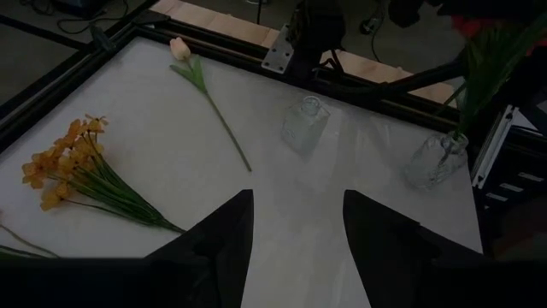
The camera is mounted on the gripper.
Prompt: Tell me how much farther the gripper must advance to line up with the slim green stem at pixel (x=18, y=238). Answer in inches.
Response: 7.1 inches.

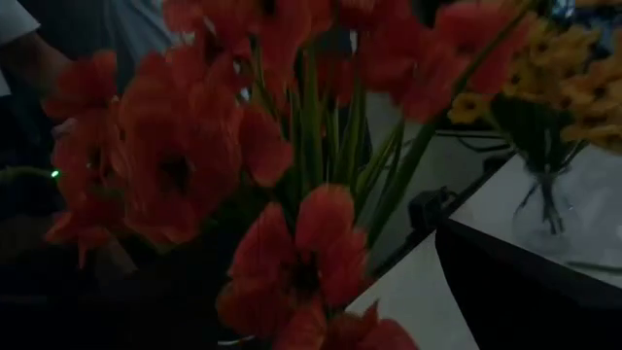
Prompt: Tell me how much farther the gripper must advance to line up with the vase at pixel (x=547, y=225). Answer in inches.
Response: 9.7 inches.

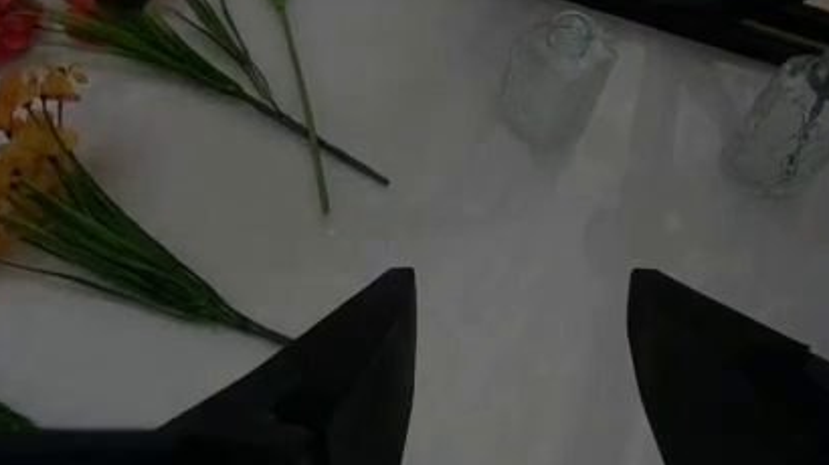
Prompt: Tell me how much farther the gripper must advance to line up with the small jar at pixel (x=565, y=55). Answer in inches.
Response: 13.2 inches.

